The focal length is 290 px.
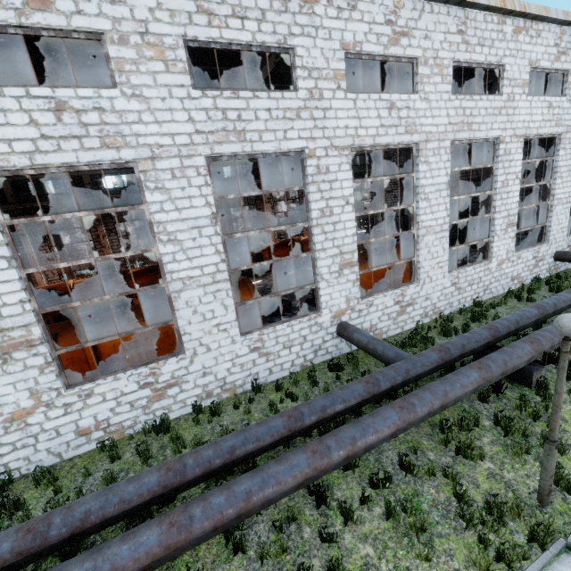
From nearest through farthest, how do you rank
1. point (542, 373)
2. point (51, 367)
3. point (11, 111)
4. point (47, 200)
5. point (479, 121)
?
point (11, 111)
point (51, 367)
point (542, 373)
point (479, 121)
point (47, 200)

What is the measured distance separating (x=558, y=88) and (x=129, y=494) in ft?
69.3

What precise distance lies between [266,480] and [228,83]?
15.1 m

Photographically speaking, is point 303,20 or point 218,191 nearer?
point 303,20

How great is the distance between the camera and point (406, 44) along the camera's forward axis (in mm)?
9000

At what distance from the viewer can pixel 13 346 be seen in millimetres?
6434

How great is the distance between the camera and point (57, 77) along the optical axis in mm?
10562

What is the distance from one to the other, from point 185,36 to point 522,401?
39.1 feet

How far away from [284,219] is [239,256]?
23.6m

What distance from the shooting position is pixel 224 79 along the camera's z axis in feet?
42.1

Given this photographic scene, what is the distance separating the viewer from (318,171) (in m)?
8.63

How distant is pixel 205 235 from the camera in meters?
7.66

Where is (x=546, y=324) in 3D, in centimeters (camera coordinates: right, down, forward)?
(961, 143, 1052)

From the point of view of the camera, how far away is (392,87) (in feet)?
53.7

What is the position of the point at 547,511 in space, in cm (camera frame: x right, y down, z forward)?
(438, 378, 478)

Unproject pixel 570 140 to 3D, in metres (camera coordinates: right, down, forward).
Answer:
(13.58, -6.91, 13.60)

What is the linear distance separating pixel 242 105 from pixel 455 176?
22.6m

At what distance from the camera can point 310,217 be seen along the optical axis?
8969 mm

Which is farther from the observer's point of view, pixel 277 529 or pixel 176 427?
pixel 176 427

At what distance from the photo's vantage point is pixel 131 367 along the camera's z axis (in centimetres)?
768

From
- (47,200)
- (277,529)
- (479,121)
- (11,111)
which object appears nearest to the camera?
(277,529)

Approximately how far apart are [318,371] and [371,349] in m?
2.11
